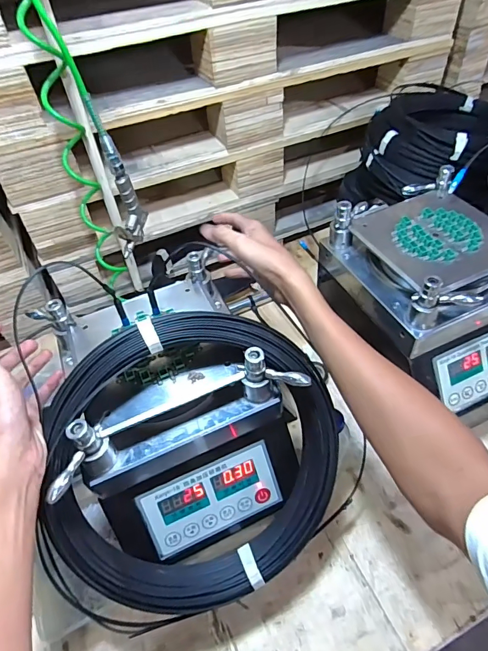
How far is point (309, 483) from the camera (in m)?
0.395
